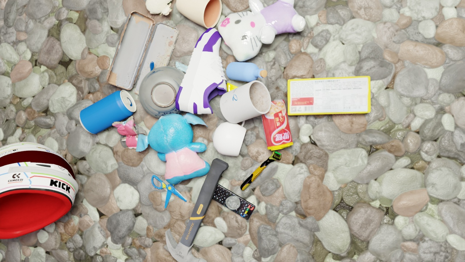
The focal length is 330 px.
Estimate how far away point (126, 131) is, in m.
0.932
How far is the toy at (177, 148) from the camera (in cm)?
90.7
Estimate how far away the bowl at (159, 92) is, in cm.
90.4
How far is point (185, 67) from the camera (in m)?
0.909
